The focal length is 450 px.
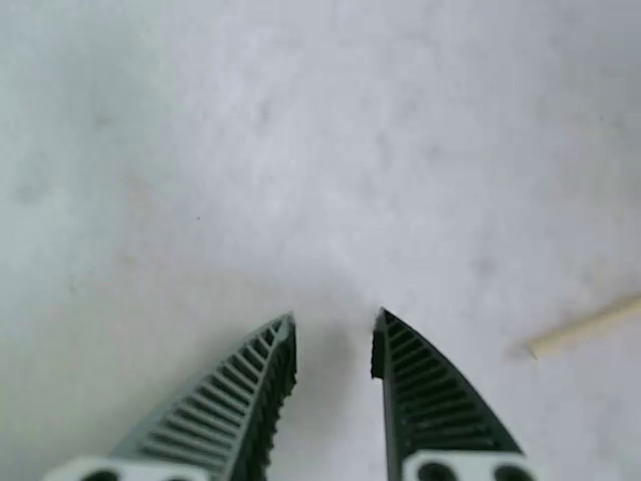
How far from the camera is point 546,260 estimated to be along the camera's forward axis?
135mm

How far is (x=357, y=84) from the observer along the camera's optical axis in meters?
0.15

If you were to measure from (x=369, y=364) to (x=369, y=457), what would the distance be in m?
0.03

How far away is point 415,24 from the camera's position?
152mm

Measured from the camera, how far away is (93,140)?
0.15 meters

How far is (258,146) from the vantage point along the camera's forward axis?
14.9cm

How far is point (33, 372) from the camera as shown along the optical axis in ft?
0.47

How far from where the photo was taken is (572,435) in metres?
0.13

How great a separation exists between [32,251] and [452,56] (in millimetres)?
152

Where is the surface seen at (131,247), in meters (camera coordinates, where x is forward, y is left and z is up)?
(0.147, 0.061, -0.002)

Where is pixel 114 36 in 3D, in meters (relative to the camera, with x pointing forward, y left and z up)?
(0.160, 0.073, 0.072)

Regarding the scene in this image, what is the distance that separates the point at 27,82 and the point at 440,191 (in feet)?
0.48

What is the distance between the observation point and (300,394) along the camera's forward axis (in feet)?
0.44

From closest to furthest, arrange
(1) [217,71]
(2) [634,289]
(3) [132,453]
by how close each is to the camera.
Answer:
(3) [132,453], (2) [634,289], (1) [217,71]

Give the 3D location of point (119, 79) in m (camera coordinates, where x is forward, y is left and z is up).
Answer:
(0.157, 0.070, 0.056)

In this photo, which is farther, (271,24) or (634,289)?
(271,24)

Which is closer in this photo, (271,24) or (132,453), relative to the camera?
(132,453)

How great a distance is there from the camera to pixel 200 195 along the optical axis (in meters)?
0.15

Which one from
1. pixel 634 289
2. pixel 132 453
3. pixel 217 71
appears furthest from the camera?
pixel 217 71

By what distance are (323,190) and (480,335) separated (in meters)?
0.07

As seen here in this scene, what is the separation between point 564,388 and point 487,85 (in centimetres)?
9.5
